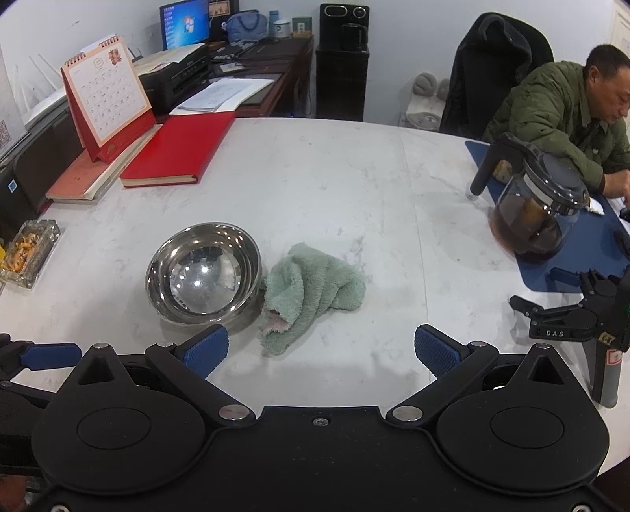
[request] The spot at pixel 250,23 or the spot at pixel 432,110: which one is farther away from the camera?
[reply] Between the spot at pixel 250,23 and the spot at pixel 432,110, the one lying at greater depth is the spot at pixel 432,110.
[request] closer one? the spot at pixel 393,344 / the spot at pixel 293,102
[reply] Comparing the spot at pixel 393,344 with the spot at pixel 293,102, the nearer to the camera is the spot at pixel 393,344.
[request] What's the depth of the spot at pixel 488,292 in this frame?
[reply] In camera coordinates, the spot at pixel 488,292 has a depth of 33.0 cm.
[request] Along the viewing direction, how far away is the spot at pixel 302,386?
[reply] From the viewpoint of this photo, the spot at pixel 302,386 is 26.9 cm away.
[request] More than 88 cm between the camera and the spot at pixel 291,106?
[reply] Yes.
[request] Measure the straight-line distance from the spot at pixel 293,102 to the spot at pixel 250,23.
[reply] The spot at pixel 250,23 lies at a distance from the spot at pixel 293,102 of about 56.3 cm.
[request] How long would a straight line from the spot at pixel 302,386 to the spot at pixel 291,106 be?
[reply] The Euclidean distance from the spot at pixel 302,386 to the spot at pixel 291,106 measures 137.6 cm.
